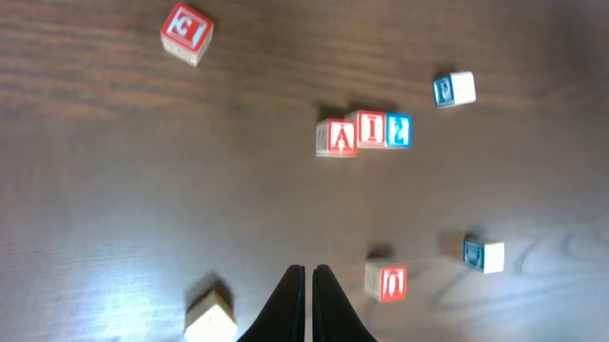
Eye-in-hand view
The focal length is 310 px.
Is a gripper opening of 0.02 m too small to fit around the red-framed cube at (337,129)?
yes
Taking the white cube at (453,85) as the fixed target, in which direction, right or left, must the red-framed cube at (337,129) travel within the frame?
right
